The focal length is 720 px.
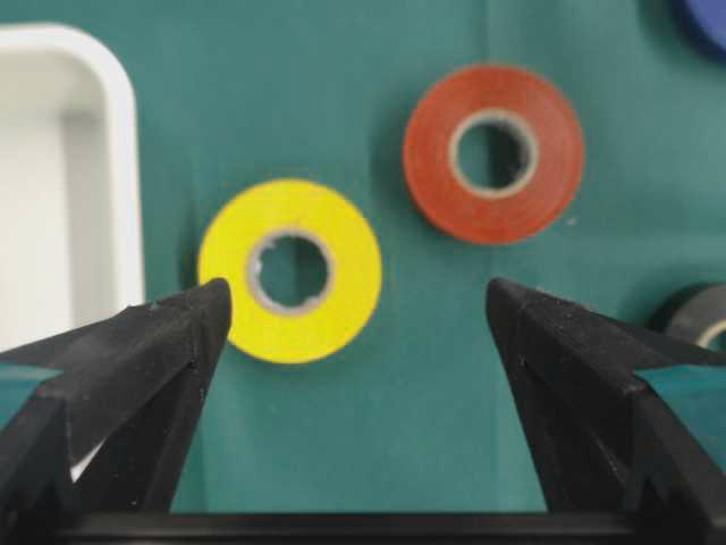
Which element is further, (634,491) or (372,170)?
(372,170)

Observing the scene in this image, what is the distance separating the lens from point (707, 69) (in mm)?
332

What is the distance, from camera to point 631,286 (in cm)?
32.9

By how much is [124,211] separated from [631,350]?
223 mm

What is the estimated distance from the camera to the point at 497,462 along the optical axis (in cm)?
32.7

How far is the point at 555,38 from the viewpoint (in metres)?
0.332

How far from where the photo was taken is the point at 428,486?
1.072 ft

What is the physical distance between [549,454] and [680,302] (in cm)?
21.4

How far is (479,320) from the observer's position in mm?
329

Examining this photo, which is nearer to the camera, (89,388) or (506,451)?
(89,388)

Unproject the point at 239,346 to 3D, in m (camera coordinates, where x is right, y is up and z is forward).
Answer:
(-0.048, -0.033, 0.309)

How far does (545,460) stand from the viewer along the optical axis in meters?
0.132

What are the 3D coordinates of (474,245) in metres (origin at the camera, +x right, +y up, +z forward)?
(0.055, 0.010, 0.329)

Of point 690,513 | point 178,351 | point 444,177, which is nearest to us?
point 690,513

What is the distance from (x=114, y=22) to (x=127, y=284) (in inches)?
5.02

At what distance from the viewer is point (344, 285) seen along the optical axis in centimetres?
30.9

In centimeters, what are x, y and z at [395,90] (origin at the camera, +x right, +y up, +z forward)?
(1.9, 8.1, 33.1)

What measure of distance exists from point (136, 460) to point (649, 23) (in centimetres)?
30.4

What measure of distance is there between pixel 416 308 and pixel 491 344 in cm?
3.7

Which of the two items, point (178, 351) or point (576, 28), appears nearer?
point (178, 351)

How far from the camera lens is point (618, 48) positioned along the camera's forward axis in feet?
1.090

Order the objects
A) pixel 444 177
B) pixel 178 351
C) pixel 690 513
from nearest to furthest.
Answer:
1. pixel 690 513
2. pixel 178 351
3. pixel 444 177

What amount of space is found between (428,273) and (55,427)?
247 millimetres
